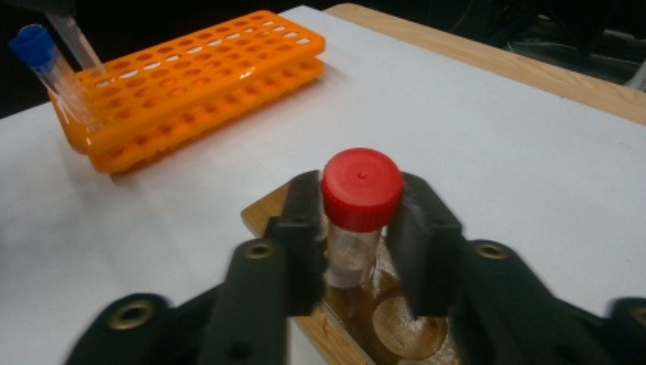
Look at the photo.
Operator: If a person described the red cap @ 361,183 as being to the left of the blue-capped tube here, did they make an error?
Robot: yes
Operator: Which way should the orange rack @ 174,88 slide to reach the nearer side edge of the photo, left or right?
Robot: left
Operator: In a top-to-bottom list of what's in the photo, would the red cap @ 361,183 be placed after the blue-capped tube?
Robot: yes
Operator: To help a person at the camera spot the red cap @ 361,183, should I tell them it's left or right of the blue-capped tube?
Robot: right
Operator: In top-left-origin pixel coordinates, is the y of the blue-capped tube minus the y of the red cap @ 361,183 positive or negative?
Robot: negative
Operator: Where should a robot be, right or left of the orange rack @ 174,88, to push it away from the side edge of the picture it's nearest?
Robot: left
